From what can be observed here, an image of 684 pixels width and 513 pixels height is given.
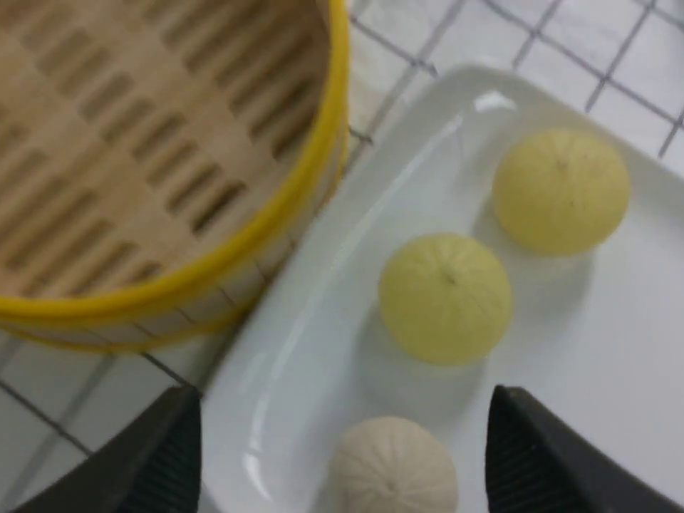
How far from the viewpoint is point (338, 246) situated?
11.40 inches

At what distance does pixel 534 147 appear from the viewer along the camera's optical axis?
26.7 cm

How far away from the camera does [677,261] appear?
0.30 metres

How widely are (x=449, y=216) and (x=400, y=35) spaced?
103 millimetres

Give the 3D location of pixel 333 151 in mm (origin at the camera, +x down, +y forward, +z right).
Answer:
(-41, 253, -4)

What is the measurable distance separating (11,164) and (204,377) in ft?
0.40

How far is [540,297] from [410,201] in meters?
0.07

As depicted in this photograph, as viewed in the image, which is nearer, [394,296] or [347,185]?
[394,296]

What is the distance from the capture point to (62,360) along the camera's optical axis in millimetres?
288

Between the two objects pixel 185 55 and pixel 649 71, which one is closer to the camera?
pixel 185 55

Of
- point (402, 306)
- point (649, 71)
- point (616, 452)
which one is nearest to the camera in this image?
point (402, 306)

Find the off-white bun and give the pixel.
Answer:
(395, 467)

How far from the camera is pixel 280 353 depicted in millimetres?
278

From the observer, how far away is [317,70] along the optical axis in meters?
0.28

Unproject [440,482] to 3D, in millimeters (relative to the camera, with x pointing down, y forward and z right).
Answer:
(83, 235, 36)

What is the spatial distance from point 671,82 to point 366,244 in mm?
178

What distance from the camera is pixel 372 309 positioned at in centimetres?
28.5

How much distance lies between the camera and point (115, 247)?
0.26 meters
